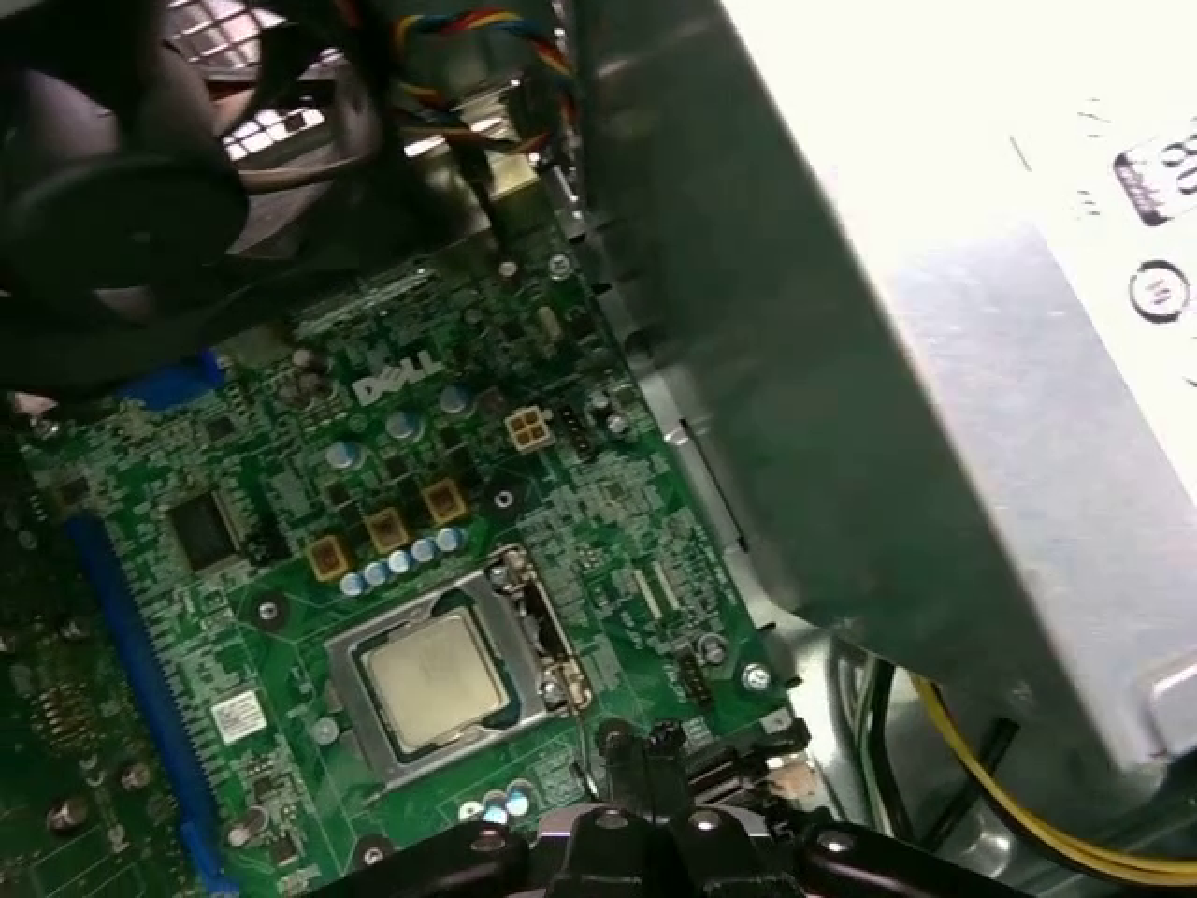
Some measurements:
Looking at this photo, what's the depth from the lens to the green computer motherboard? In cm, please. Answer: 21.1
